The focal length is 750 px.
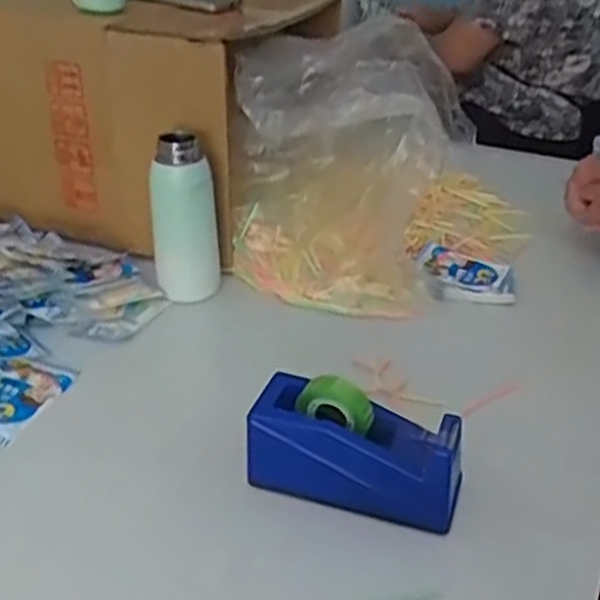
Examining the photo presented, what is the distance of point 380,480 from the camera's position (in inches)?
20.30

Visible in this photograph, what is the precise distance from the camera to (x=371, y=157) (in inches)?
31.96

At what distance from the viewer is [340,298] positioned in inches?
30.73

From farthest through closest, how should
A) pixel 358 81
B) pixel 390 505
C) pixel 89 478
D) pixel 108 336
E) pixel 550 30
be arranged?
1. pixel 550 30
2. pixel 358 81
3. pixel 108 336
4. pixel 89 478
5. pixel 390 505

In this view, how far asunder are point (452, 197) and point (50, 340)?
545 millimetres

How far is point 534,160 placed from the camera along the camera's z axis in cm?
112.3

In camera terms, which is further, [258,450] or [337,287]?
[337,287]

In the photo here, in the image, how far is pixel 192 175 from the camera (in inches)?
28.70

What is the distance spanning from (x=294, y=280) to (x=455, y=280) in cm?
17.6

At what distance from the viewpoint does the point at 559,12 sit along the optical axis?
4.169 ft

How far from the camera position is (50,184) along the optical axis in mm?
867

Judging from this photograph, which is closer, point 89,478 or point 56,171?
point 89,478

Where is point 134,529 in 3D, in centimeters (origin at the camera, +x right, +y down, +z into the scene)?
(-11.7, 16.3, 54.3)

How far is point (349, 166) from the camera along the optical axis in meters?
0.835

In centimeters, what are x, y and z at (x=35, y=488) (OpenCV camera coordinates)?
(-19.3, 13.7, 56.0)

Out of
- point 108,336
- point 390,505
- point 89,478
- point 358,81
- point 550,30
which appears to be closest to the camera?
point 390,505

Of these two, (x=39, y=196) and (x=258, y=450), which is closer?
(x=258, y=450)

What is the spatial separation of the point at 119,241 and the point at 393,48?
46.3cm

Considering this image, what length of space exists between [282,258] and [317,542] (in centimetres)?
36.3

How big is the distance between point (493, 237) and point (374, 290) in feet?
0.741

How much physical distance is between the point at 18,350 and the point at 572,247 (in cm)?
60.5

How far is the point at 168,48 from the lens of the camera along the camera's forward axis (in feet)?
2.401

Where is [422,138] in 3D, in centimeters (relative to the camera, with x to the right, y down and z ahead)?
(13.0, -17.0, 78.6)
